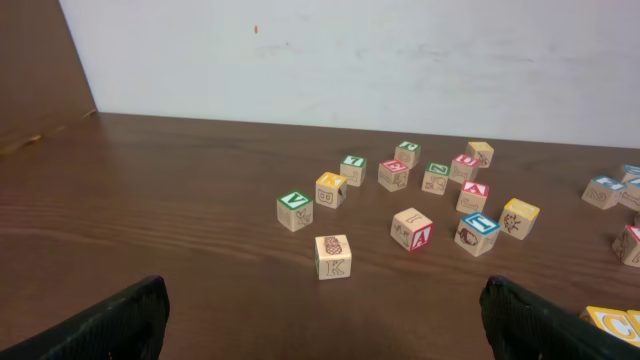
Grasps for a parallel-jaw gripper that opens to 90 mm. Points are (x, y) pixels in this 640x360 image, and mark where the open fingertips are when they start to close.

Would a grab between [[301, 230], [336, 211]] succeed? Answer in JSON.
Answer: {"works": false, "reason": "finger_hits_object"}

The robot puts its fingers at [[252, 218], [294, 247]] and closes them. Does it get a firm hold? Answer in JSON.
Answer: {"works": false, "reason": "misses"}

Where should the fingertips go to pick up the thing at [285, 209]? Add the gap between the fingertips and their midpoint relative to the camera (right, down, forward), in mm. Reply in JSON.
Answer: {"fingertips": [[270, 207], [314, 231]], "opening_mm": 69, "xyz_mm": [-35, 44, 373]}

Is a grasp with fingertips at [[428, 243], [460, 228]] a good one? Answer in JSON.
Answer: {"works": false, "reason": "finger_hits_object"}

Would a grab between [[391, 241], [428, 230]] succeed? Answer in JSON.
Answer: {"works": true}

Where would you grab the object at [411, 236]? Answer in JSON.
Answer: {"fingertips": [[370, 226], [451, 251]]}

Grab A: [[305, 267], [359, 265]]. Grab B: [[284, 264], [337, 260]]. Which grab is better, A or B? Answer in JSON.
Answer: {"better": "A", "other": "finger_hits_object"}

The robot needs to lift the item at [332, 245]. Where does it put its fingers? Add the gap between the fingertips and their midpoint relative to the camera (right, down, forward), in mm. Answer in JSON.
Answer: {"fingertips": [[305, 266], [358, 261]], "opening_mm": 52, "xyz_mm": [10, 81, 316]}

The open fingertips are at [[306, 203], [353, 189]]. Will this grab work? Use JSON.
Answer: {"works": true}

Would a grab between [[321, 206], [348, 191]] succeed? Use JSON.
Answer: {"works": true}

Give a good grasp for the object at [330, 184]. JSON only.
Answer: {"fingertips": [[312, 190], [349, 202]]}

